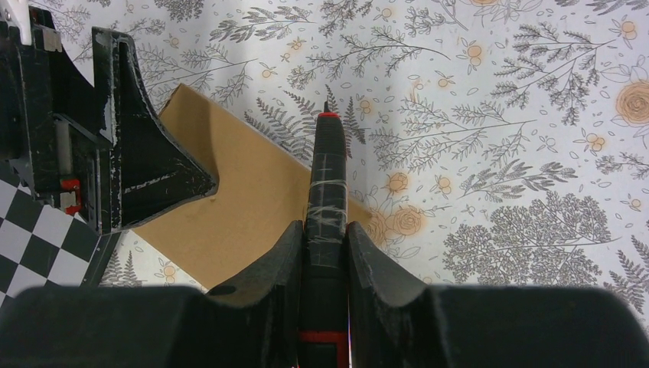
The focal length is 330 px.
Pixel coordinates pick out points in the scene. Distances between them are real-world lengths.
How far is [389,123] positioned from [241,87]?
0.158 m

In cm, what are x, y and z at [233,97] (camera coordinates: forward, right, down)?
(34.5, -9.8, -9.4)

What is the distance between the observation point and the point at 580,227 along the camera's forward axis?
0.311 meters

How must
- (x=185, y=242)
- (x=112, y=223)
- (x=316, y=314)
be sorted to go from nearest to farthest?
(x=316, y=314), (x=112, y=223), (x=185, y=242)

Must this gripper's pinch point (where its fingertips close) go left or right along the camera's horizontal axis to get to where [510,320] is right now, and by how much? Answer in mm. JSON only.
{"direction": "right", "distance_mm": 18}

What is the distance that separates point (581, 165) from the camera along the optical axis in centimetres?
31.1

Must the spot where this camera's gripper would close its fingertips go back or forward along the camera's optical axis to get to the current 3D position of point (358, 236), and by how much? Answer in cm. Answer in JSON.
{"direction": "back", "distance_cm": 3.1}

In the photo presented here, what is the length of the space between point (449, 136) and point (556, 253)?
15.0 centimetres

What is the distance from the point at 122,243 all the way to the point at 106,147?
0.246 meters

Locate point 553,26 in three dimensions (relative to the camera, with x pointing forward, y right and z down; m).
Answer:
(0.313, 0.216, -0.154)

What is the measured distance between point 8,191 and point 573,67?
587mm

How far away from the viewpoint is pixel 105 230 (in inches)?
6.74

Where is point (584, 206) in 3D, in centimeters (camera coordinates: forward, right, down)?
(31.0, 24.3, 1.8)

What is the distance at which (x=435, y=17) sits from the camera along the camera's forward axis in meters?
0.324

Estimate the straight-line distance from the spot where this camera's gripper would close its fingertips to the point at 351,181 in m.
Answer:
0.187

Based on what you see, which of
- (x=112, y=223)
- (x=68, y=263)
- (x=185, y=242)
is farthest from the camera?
(x=68, y=263)

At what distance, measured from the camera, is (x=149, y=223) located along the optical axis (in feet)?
0.816

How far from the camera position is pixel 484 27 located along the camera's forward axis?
31.9cm

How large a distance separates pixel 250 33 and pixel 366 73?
5.07 inches

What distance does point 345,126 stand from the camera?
0.333 meters

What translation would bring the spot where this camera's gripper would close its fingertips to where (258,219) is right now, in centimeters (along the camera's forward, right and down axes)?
(9.2, -5.0, 0.5)

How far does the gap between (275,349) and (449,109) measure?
0.304 m

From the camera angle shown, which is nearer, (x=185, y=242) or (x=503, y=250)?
(x=185, y=242)

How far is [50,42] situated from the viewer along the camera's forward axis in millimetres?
152

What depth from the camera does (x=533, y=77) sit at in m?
0.315

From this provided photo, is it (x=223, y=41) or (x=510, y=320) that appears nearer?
(x=510, y=320)
